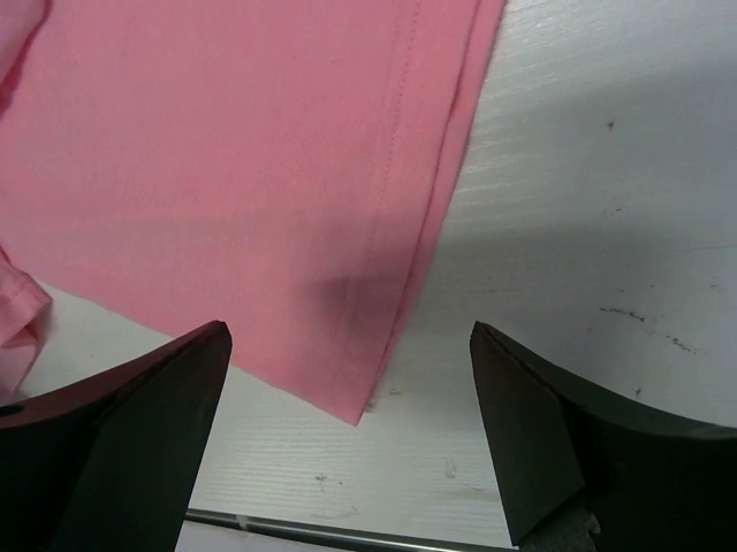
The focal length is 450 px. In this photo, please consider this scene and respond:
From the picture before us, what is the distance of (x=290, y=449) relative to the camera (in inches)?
10.03

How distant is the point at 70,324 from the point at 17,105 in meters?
0.123

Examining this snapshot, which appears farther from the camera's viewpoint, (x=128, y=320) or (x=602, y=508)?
(x=128, y=320)

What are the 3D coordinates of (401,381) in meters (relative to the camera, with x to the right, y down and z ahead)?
(0.015, 0.045, 0.207)

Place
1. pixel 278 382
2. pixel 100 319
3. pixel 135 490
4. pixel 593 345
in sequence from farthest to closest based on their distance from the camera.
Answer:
pixel 100 319, pixel 278 382, pixel 593 345, pixel 135 490

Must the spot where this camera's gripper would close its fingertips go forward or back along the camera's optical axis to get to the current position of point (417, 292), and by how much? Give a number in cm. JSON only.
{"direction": "forward", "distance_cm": 3.3}

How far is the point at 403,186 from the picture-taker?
6.44 inches

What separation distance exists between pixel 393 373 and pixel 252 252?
0.083 metres

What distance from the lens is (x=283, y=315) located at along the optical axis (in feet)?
0.688

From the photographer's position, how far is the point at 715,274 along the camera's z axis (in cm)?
14.6

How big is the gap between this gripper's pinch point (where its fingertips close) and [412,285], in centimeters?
4.3

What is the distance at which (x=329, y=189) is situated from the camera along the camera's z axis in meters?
0.173

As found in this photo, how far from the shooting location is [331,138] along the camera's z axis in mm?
164

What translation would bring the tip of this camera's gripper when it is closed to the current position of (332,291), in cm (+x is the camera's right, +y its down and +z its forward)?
(-1.0, -1.3, 4.6)

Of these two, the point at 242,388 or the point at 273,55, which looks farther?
the point at 242,388

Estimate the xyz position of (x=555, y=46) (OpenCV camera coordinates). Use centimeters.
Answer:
(5.5, -6.9, 13.1)

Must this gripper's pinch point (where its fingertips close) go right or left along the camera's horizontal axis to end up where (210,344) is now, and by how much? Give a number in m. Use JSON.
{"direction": "left", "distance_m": 0.040}

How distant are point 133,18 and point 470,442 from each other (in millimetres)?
225

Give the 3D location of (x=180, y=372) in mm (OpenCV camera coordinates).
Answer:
(-46, 22, 110)

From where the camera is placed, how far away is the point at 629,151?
0.137 meters

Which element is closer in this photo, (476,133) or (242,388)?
(476,133)

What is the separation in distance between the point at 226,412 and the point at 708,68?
0.257 meters

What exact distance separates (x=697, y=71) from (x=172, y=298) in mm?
226

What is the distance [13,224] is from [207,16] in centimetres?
16.7

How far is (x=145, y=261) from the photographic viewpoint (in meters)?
0.220

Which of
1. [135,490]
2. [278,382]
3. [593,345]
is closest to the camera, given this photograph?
[135,490]

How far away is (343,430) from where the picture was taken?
0.234m
